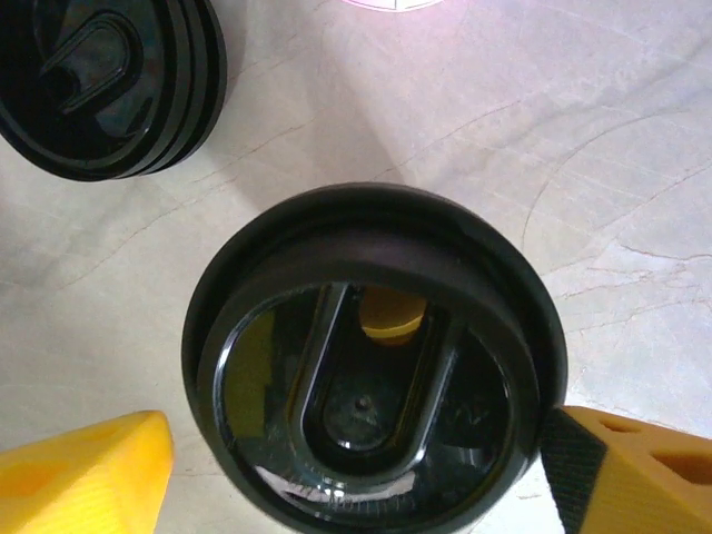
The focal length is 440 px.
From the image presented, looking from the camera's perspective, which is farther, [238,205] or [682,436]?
[238,205]

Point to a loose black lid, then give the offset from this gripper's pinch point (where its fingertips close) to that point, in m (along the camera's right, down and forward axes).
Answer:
[106,83], offset (-0.095, -0.106, 0.073)

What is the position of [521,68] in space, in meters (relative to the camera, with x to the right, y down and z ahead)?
(0.070, -0.083, 0.179)

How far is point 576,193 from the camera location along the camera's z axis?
7.48 inches

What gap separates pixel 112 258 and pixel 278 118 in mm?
109

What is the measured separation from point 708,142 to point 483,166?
9.2 centimetres

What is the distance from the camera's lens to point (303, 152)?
19.6 centimetres

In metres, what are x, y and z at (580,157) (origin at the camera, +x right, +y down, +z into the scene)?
(0.098, -0.048, 0.186)

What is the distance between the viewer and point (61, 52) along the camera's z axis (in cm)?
16.6

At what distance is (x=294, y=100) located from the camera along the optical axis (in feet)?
0.625

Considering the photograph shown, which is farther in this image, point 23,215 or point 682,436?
point 23,215

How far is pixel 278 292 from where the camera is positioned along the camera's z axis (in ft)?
0.262

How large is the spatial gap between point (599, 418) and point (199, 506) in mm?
244

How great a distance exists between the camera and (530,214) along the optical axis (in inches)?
7.64

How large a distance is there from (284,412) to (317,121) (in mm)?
137

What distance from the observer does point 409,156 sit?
7.57 inches

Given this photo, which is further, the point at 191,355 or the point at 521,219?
the point at 521,219

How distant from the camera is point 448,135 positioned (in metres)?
0.189
